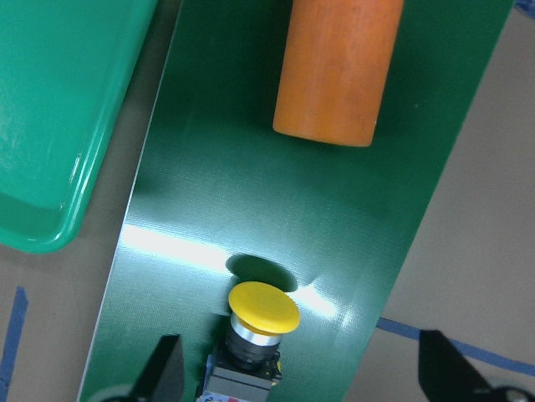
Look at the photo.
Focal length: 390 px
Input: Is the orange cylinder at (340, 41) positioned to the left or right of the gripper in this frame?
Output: right
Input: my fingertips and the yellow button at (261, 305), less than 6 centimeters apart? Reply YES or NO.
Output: YES
